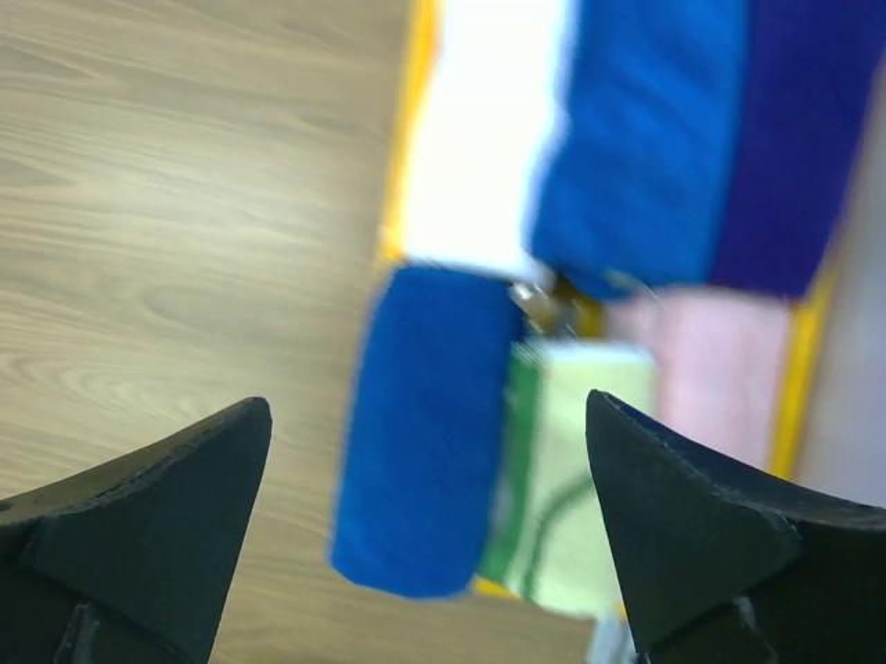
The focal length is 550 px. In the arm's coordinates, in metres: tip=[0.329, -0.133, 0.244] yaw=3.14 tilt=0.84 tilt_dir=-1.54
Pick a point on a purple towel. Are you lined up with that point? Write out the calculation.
Purple towel: pixel (789, 139)
Where the gripper would land, going straight down: (445, 366)
Gap right in the image ≈ 0.170 m
Gap up in the image ≈ 0.108 m
Image right, in the arm's axes = (cos(yaw), sin(yaw)) = (cos(3.14), sin(3.14)) = (-1.000, 0.002)
Image up, in the arm's axes = (-sin(yaw), cos(yaw)) = (-0.002, -1.000)
Move = gap right * image right + gap up * image up = 0.170 * (-1.000, 0.002) + 0.108 * (-0.002, -1.000) = (-0.170, -0.108) m
New position = tip + move = (0.329, -0.133) + (-0.170, -0.108) = (0.159, -0.241) m
Length of the move = sqrt((-0.170)^2 + (-0.108)^2) = 0.201 m
Lined up (within 0.02 m)? 0.201 >= 0.02, so no
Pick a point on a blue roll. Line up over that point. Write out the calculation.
Blue roll: pixel (429, 429)
Where the gripper would land, going straight down: (445, 366)
Gap right in the image ≈ -0.008 m
Gap up in the image ≈ -0.031 m
Image right, in the arm's axes = (cos(yaw), sin(yaw)) = (cos(3.14), sin(3.14)) = (-1.000, 0.002)
Image up, in the arm's axes = (-sin(yaw), cos(yaw)) = (-0.002, -1.000)
Move = gap right * image right + gap up * image up = -0.008 * (-1.000, 0.002) + (-0.031) * (-0.002, -1.000) = (0.008, 0.031) m
New position = tip + move = (0.329, -0.133) + (0.008, 0.031) = (0.337, -0.102) m
Length of the move = sqrt(0.008^2 + 0.031^2) = 0.032 m
Lined up before moving (within 0.02 m)? 0.032 >= 0.02, so no
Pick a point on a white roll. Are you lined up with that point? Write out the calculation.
White roll: pixel (485, 139)
Where the gripper would land, going straight down: (445, 366)
Gap right in the image ≈ 0.021 m
Gap up in the image ≈ 0.107 m
Image right, in the arm's axes = (cos(yaw), sin(yaw)) = (cos(3.14), sin(3.14)) = (-1.000, 0.002)
Image up, in the arm's axes = (-sin(yaw), cos(yaw)) = (-0.002, -1.000)
Move = gap right * image right + gap up * image up = 0.021 * (-1.000, 0.002) + 0.107 * (-0.002, -1.000) = (-0.021, -0.107) m
New position = tip + move = (0.329, -0.133) + (-0.021, -0.107) = (0.308, -0.240) m
Length of the move = sqrt((-0.021)^2 + (-0.107)^2) = 0.109 m
Lined up (within 0.02 m)? 0.109 >= 0.02, so no
